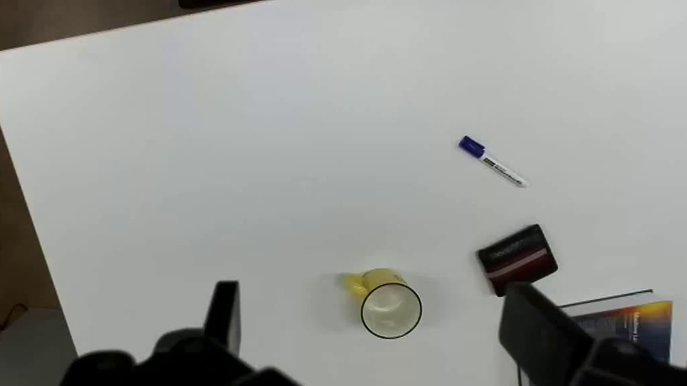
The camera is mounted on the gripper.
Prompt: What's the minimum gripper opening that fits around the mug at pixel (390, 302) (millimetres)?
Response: 98

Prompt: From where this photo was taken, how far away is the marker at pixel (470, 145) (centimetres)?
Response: 76.5

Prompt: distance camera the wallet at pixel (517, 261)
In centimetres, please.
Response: 80.8

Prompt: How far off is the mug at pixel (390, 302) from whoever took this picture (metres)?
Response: 0.839

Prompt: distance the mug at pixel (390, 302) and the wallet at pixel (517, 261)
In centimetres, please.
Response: 21.8

